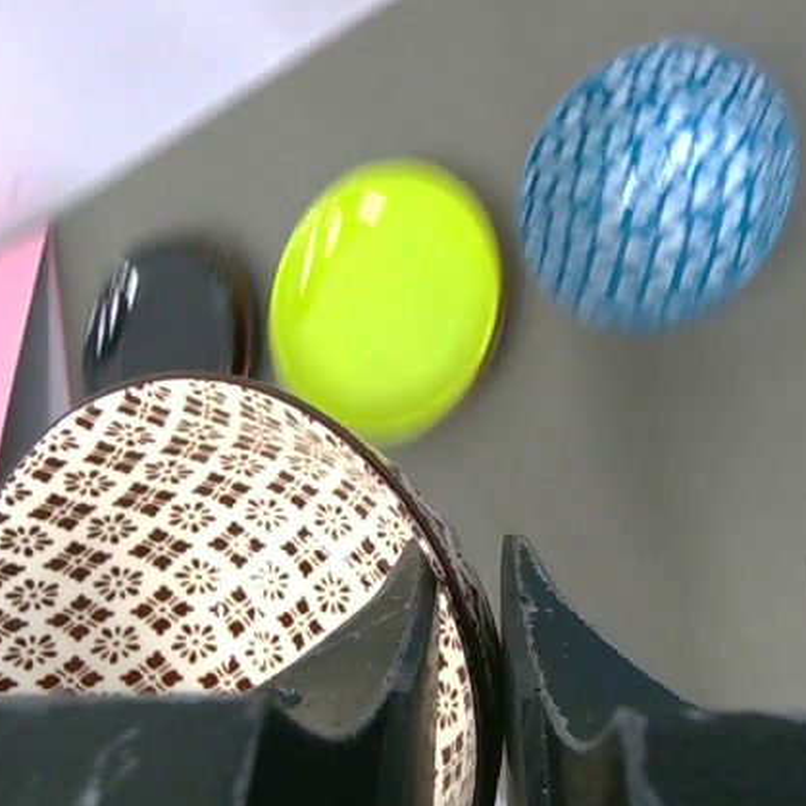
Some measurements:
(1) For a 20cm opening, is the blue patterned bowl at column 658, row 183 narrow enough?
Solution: yes
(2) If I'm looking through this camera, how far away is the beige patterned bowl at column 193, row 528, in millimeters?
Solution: 167mm
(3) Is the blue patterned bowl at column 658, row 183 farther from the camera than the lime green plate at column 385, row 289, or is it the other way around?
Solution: the lime green plate
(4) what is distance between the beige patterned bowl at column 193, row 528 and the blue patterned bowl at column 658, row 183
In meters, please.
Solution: 0.226m
